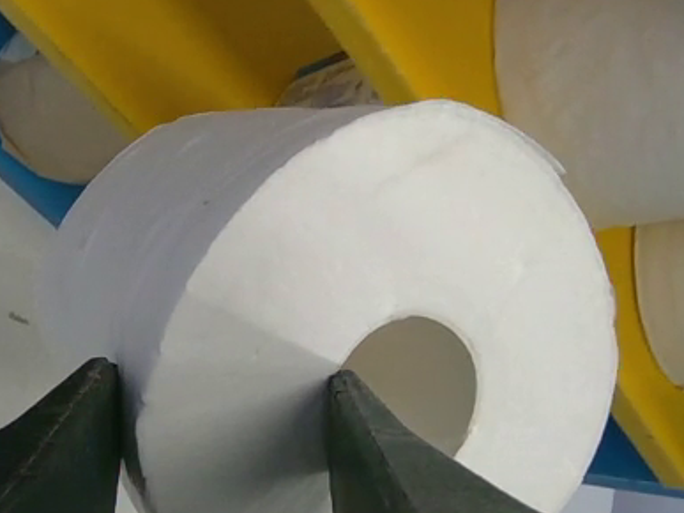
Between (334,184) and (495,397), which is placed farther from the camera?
(495,397)

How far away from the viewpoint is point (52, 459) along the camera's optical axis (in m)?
0.091

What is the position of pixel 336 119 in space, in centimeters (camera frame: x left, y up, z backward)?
(0.1, 2.5, -14.1)

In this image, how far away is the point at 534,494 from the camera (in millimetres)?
173

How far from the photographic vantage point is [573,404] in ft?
0.571

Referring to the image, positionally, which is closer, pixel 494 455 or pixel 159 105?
pixel 494 455

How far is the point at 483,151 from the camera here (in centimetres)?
15.0

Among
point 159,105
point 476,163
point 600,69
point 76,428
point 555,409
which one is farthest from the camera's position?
point 159,105

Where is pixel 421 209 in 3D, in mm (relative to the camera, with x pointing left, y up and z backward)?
(-14, 8, -145)

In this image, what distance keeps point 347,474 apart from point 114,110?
0.240 meters

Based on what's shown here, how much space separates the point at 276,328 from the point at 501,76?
16.3 cm

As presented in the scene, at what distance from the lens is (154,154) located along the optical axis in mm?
192

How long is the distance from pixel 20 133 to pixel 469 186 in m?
0.310

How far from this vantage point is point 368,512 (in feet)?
0.311

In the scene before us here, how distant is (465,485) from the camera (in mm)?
88

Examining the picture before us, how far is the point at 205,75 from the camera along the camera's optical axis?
1.129 ft

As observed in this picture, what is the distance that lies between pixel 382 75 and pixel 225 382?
13.4 cm

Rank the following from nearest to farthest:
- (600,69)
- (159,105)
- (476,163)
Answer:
(476,163) < (600,69) < (159,105)

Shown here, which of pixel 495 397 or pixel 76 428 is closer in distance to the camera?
pixel 76 428

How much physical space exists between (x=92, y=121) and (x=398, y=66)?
0.593 ft

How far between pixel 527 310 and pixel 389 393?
0.109ft

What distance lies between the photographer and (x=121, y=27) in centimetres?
31.5

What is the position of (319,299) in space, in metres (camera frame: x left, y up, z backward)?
(0.004, -0.008, -0.137)
